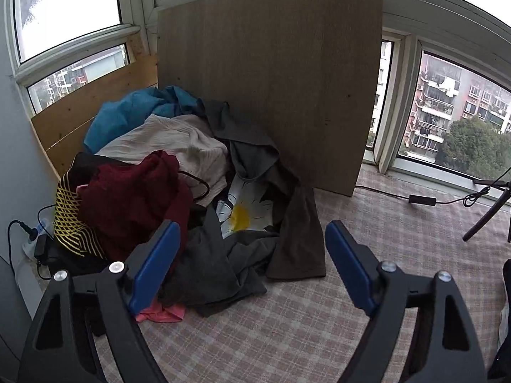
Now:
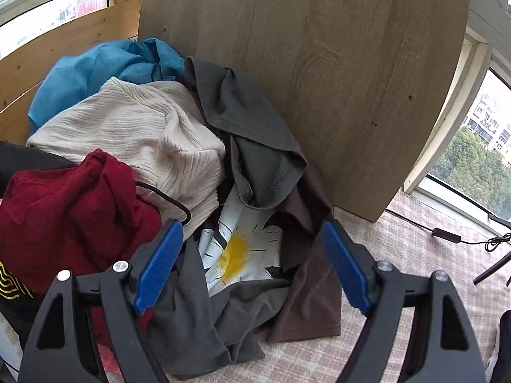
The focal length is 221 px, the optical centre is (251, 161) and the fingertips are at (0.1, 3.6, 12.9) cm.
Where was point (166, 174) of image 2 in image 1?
[193, 164]
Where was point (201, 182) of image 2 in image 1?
[214, 168]
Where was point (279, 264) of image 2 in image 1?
[272, 224]
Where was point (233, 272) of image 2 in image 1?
[239, 226]
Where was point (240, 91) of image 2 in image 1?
[233, 115]
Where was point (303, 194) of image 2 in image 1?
[280, 172]
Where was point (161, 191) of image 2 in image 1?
[191, 174]
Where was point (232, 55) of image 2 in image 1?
[226, 89]
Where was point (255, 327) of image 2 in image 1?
[254, 260]
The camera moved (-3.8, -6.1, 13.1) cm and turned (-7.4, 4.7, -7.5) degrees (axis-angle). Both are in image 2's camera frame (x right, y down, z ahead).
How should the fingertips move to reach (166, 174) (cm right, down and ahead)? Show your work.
In image 1: (193, 164)
Lens distortion: small
With the camera's turn undone = (193, 164) rotated by (7.4, -4.7, 7.5) degrees = (175, 126)
Disparity in y = 126 − 174 = -48 px
Pixels from centre = 126 − 161 = -35 px
Depth = (focal length × move down − pixels from centre × move ahead) / disparity = (221 × (-6.1) − (-35) × 13.1) / (-48) = (-1348.1 − (-458.5)) / (-48) = -889.6 / (-48) = 18.5 cm
Right of the camera ≈ -7.5 cm
Down from the camera ≈ 1.1 cm
Offset = (right, down, depth) − fingertips = (-7.5, 1.1, 18.5) − (0.1, 3.6, 12.9) = (-7.6, -2.5, 5.6) cm
Between the fingers? no
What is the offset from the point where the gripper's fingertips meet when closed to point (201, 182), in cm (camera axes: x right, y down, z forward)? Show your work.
In image 1: (214, 168)
Lens distortion: small
With the camera's turn undone = (214, 168) rotated by (7.4, -4.7, 7.5) degrees = (196, 133)
Disparity in y = 133 − 182 = -49 px
Pixels from centre = 133 − 161 = -28 px
Depth = (focal length × move down − pixels from centre × move ahead) / disparity = (221 × (-6.1) − (-28) × 13.1) / (-49) = (-1348.1 − (-366.8)) / (-49) = -981.3 / (-49) = 20.0 cm
Right of the camera = (x − centre x) × depth / focal length = (201 − 251) × 20.0 / 221 = -4.5 cm
Down from the camera = (y − centre y) × depth / focal length = (182 − 161) × 20.0 / 221 = 1.9 cm
Offset = (right, down, depth) − fingertips = (-4.5, 1.9, 20.0) − (0.1, 3.6, 12.9) = (-4.6, -1.7, 7.1) cm
Between the fingers? no
